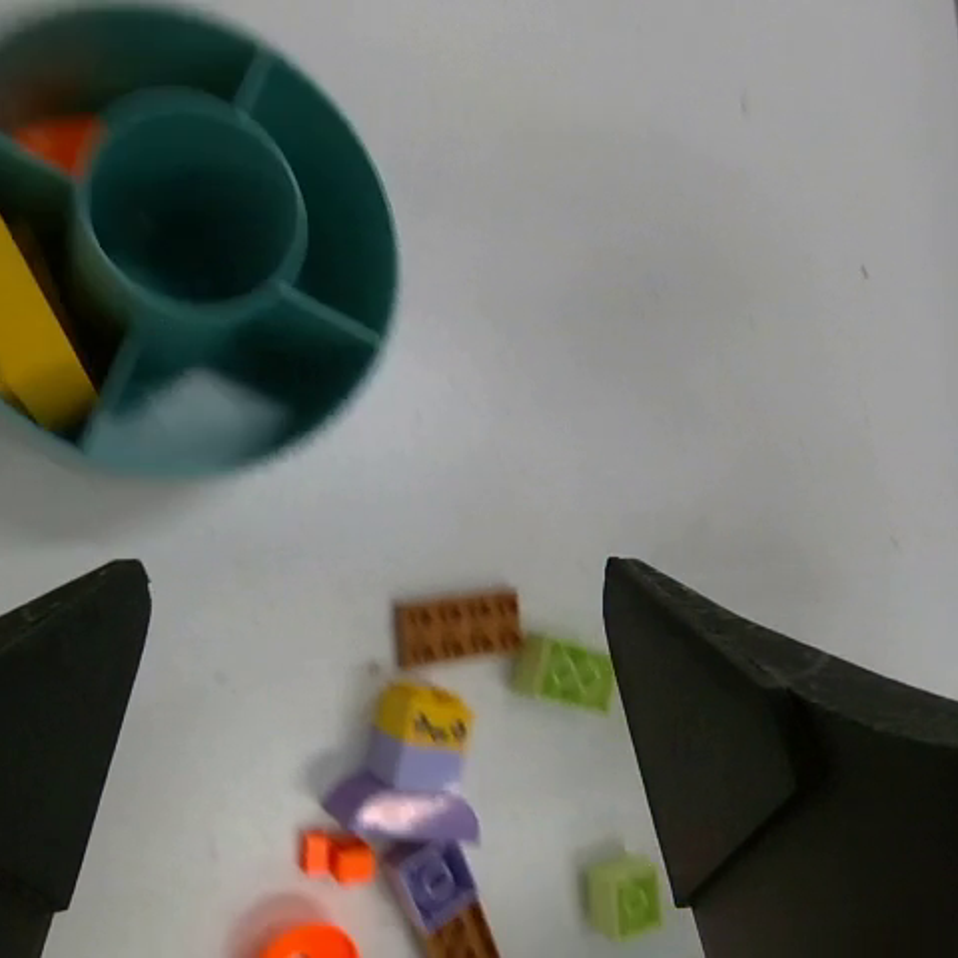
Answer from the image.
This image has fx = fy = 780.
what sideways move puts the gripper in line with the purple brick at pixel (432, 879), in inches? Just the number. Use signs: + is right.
0.8
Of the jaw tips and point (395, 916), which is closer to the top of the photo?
the jaw tips
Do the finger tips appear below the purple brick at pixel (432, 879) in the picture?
no
